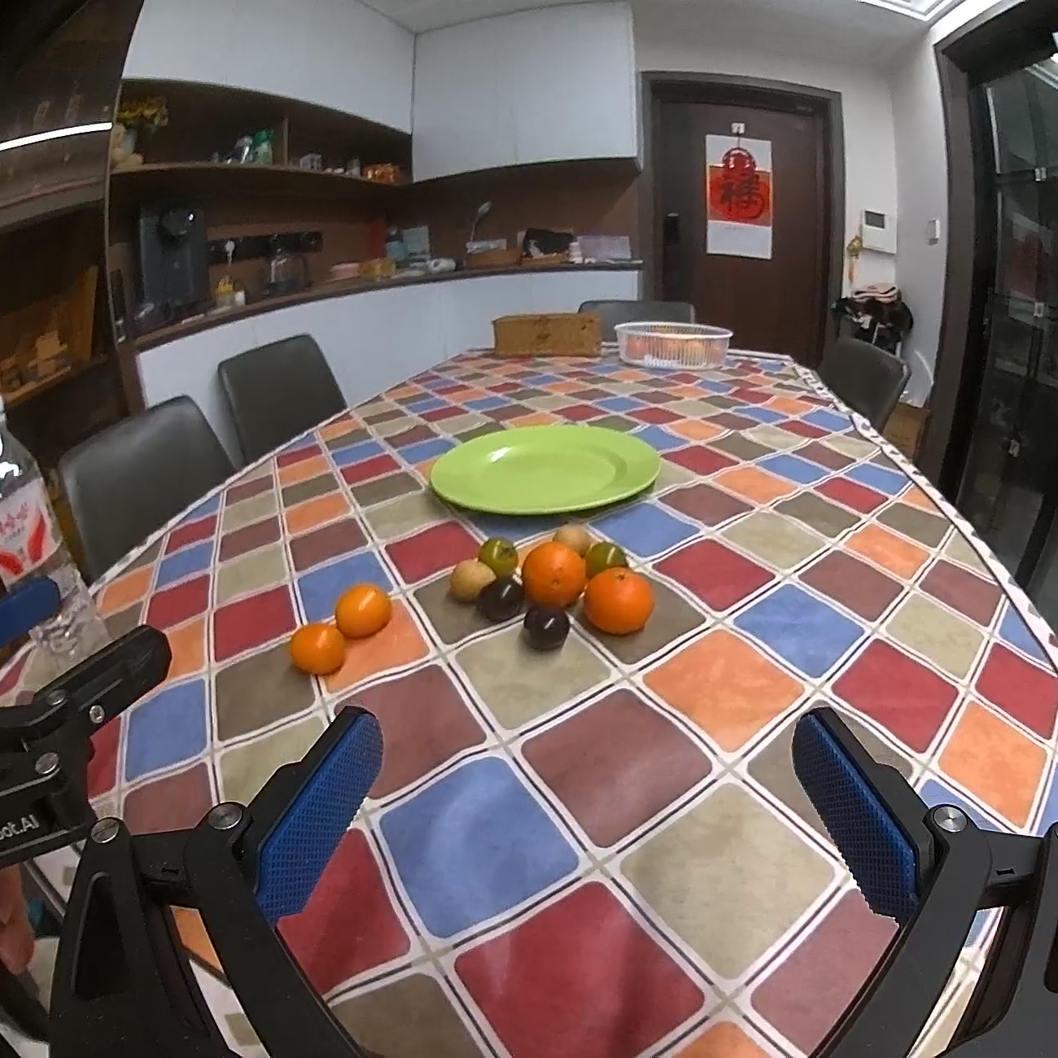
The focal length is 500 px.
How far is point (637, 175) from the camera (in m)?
1.81
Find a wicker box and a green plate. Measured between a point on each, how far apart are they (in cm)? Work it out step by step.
Wicker box: at (550, 332), depth ~ 108.1 cm
Green plate: at (528, 468), depth ~ 50.0 cm
Difference across the image ~ 43.9 cm
Depth difference = 108.1 - 50.0 = 58.1 cm
Distance = sqrt(difference across the image**2 + depth difference**2) = sqrt(43.9**2 + 58.1**2) = 72.8 cm
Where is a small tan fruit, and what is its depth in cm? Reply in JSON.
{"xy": [469, 574], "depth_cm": 31.1}
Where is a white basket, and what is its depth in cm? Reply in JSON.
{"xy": [700, 347], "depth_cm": 94.4}
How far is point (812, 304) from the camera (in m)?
2.16
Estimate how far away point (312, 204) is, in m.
1.48
